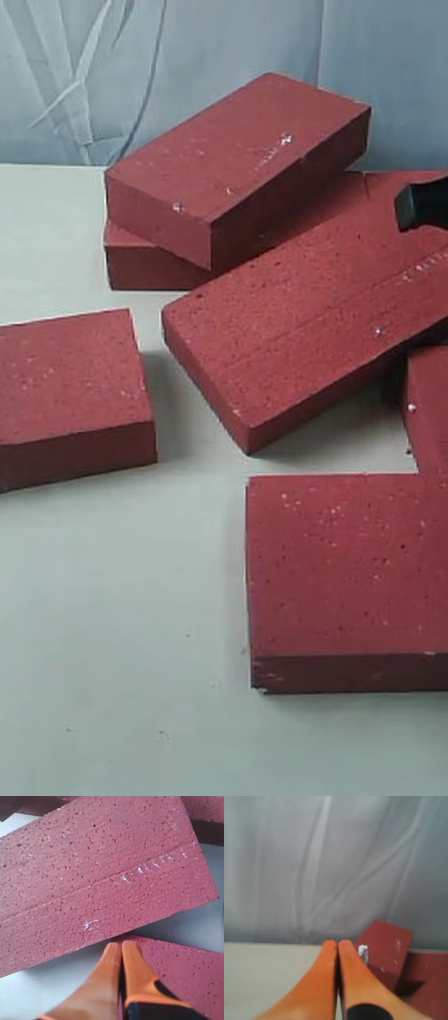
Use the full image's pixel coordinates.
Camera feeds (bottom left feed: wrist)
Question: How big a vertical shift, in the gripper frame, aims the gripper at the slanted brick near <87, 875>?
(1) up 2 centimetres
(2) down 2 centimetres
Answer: 1

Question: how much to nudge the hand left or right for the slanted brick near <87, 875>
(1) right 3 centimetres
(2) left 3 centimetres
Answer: 2

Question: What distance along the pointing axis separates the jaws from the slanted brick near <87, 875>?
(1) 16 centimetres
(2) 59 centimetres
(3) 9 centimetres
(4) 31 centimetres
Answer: 3

